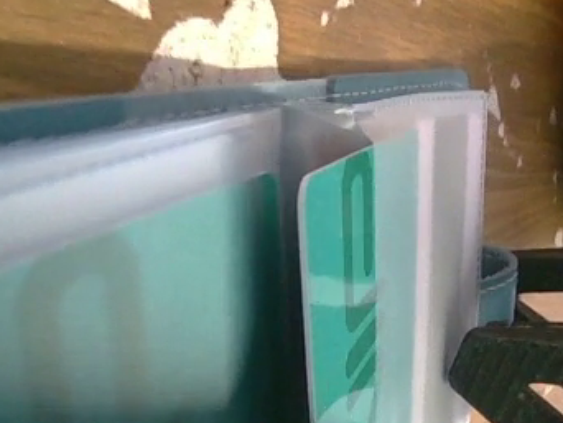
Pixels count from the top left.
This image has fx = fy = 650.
I want the one farther from the camera, the spot at (437, 38) or the spot at (330, 354).
the spot at (437, 38)
Give an estimate of the distance between the spot at (330, 354) and the spot at (549, 287). Roughly is fine.
~4 inches
How far is the spot at (445, 326) from where the picture was taken? Roughly is fine.
~5 inches
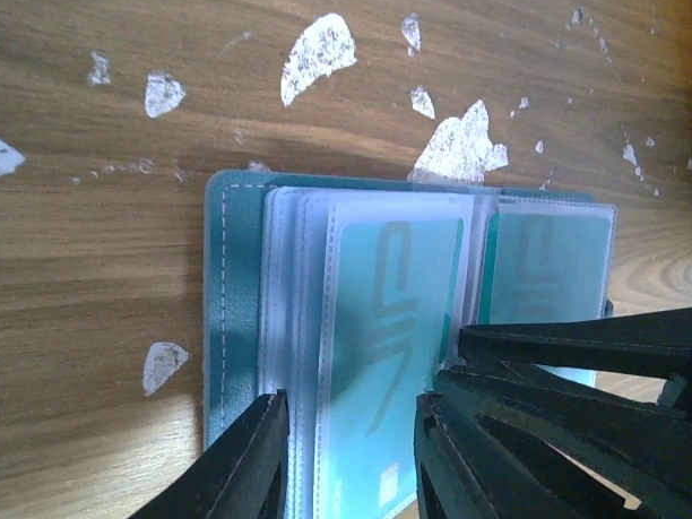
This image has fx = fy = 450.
I want the one farther from the camera, the spot at (459, 297) or the spot at (633, 455).
the spot at (459, 297)
Give an estimate of the distance between the spot at (633, 455) and the spot at (590, 129). Roughly is fine.
~5 inches
How far is the spot at (684, 388) from where the picture was taken? Roughly is fine.
~4 inches
